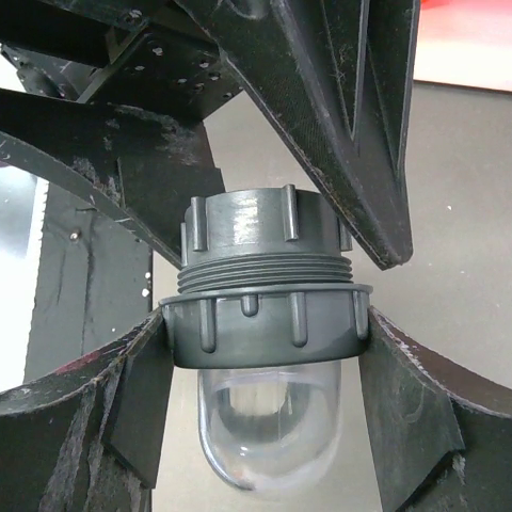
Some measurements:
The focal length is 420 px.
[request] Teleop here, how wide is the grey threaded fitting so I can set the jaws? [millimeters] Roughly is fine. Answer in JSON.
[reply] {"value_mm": 50}
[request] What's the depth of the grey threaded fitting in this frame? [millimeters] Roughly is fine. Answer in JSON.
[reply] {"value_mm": 108}
